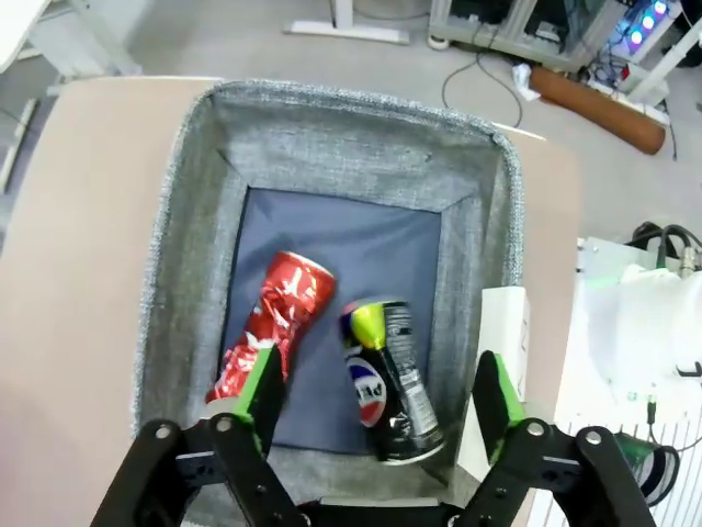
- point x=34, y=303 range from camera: 31.3 centimeters
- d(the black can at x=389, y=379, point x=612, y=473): 18.9 centimeters
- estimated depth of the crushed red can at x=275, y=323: 26.1 centimeters
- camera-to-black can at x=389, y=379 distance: 25.4 centimeters
